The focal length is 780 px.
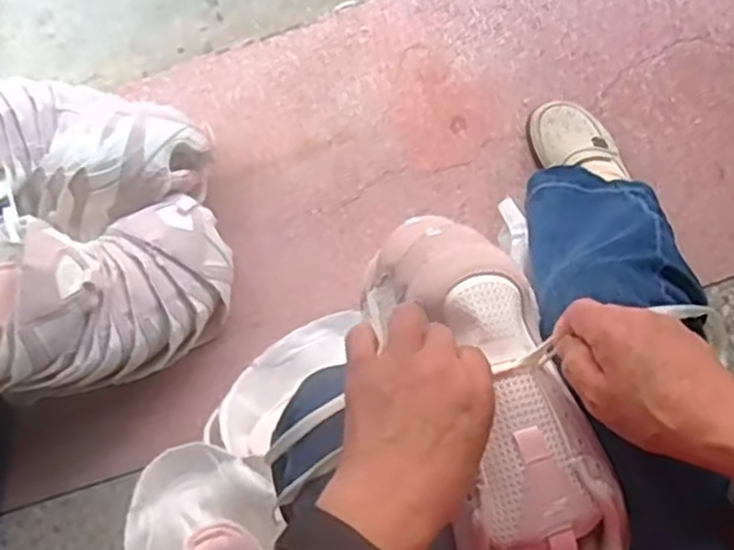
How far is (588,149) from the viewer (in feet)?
2.882

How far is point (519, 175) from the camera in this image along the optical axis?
0.957 metres

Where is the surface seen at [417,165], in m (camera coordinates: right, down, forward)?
(0.064, -0.138, 0.988)

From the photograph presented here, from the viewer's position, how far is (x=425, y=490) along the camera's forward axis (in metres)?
0.356

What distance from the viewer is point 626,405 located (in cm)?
39.3

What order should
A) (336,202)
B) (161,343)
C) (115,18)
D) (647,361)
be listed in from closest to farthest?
1. (647,361)
2. (161,343)
3. (336,202)
4. (115,18)

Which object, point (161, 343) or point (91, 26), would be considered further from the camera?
point (91, 26)

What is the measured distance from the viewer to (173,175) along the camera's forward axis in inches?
36.58

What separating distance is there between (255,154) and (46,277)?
1.038 feet

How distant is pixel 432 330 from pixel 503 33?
71.4 cm

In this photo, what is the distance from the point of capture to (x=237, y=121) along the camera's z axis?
103.9cm

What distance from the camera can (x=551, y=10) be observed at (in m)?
1.025

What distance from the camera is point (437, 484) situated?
1.183ft

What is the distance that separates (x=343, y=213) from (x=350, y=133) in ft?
0.365

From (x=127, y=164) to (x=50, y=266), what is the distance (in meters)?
0.151

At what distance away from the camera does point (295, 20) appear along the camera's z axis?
1109 millimetres

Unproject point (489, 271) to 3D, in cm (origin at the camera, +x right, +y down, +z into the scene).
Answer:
(7.6, -0.2, 47.8)

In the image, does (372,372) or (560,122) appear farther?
(560,122)

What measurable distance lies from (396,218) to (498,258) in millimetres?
493

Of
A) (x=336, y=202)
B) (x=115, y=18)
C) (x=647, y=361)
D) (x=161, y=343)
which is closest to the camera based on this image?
(x=647, y=361)

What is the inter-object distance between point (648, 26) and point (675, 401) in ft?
2.493

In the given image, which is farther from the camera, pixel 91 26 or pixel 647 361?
pixel 91 26

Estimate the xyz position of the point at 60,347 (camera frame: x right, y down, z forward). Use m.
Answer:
(-0.326, 0.078, 0.840)
